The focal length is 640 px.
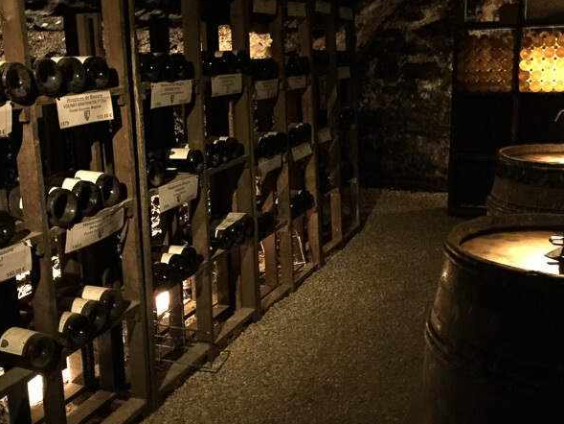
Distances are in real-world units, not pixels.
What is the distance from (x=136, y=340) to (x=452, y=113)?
3.53 meters

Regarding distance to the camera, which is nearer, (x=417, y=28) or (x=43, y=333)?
(x=43, y=333)

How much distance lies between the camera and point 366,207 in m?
5.76

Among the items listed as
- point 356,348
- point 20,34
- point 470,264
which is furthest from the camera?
point 356,348

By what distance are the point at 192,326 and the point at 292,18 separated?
7.19 feet

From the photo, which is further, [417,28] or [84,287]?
[417,28]

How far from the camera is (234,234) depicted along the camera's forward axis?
10.5ft

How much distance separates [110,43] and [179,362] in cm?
146

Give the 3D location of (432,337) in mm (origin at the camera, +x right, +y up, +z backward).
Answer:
(328, -273, -1409)

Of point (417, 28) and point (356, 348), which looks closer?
point (356, 348)

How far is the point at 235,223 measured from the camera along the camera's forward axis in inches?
126

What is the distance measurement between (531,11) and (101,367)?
4.59m

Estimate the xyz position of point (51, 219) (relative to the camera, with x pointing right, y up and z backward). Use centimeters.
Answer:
(-77, -2, -210)

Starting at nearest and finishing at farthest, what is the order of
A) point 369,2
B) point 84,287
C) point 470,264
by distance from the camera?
point 470,264 → point 84,287 → point 369,2

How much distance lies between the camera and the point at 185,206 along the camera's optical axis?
4170 millimetres

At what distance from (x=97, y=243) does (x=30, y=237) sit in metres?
0.67

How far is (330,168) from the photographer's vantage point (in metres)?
4.54

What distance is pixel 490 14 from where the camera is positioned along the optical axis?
5.56 m

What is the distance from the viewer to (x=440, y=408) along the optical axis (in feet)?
4.44

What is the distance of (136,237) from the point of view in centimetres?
251

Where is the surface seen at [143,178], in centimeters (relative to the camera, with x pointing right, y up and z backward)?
(-56, 13, -253)

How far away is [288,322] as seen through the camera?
348 cm

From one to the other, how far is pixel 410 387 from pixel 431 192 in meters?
3.69
